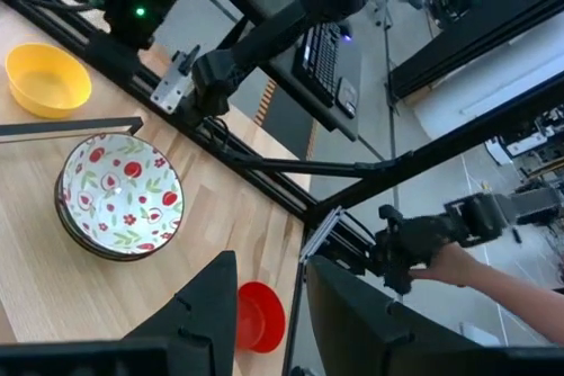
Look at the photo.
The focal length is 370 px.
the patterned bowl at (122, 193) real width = 11.8 centimeters.
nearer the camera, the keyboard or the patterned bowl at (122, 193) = The patterned bowl.
